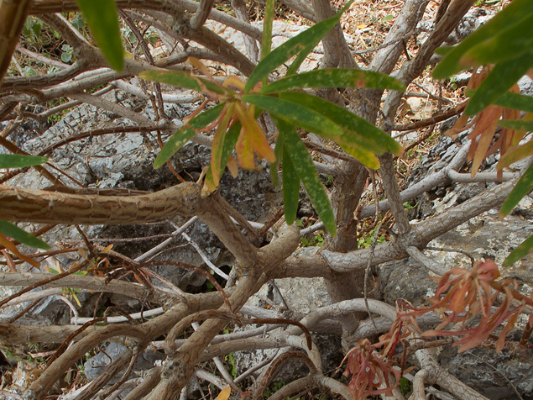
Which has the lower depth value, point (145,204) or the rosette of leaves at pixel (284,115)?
the rosette of leaves at pixel (284,115)

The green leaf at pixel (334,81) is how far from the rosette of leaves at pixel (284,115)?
2.9 cm

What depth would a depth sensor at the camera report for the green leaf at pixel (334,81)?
23.8 cm

